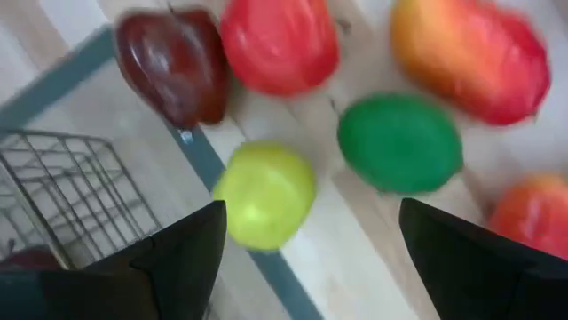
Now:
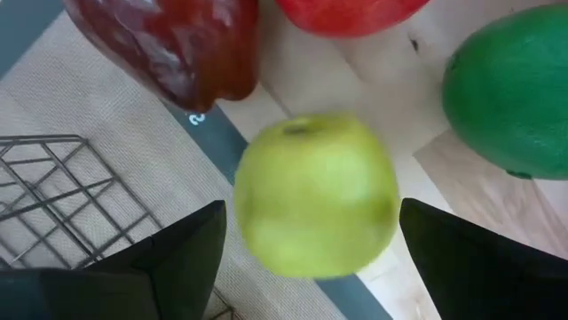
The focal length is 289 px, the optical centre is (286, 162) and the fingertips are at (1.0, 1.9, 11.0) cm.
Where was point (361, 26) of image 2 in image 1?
[283, 93]
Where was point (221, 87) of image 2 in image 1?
[200, 116]
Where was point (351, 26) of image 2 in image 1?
[281, 92]
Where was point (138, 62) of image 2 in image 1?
[153, 98]
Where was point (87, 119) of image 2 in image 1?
[111, 130]
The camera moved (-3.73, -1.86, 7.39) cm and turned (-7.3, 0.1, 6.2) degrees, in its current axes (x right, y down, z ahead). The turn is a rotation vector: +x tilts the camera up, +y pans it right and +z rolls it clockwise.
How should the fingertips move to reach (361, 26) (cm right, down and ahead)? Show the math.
Same point in image 1: (283, 93)
Lens distortion: small
Without the rotation = (283, 93) rotated by (7.3, -0.1, -6.2) degrees = (273, 54)
Disparity in x = 273 - 361 = -88 px
Pixels from centre = 273 - 286 = -13 px
Depth = (focal length * move right - pixels from centre * move ahead) / disparity = (289 * (-3.73) - (-13) * 7.39) / (-88) = (-1077.97 - (-96.07)) / (-88) = -981.9 / (-88) = 11.2 cm
Right of the camera = (x - centre x) * depth / focal length = (361 - 286) * 11.2 / 289 = 2.9 cm
Down from the camera = (y - centre y) * depth / focal length = (26 - 162) * 11.2 / 289 = -5.3 cm
Offset = (right, down, depth) - fingertips = (2.9, -5.3, 11.2) - (1.0, 1.9, 11.0) = (1.9, -7.2, 0.2) cm
Between the fingers? no
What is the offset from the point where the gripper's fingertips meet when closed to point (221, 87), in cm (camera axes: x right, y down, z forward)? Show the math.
Same point in image 1: (200, 116)
Lens distortion: small
Without the rotation = (200, 116) rotated by (7.3, -0.1, -6.2) degrees = (191, 87)
Disparity in x = 191 - 221 = -30 px
Pixels from centre = 191 - 286 = -95 px
Depth = (focal length * move right - pixels from centre * move ahead) / disparity = (289 * (-3.73) - (-95) * 7.39) / (-30) = (-1077.97 - (-702.05)) / (-30) = -375.92 / (-30) = 12.5 cm
Right of the camera = (x - centre x) * depth / focal length = (221 - 286) * 12.5 / 289 = -2.8 cm
Down from the camera = (y - centre y) * depth / focal length = (87 - 162) * 12.5 / 289 = -3.2 cm
Offset = (right, down, depth) - fingertips = (-2.8, -3.2, 12.5) - (1.0, 1.9, 11.0) = (-3.8, -5.1, 1.5) cm
Between the fingers? no
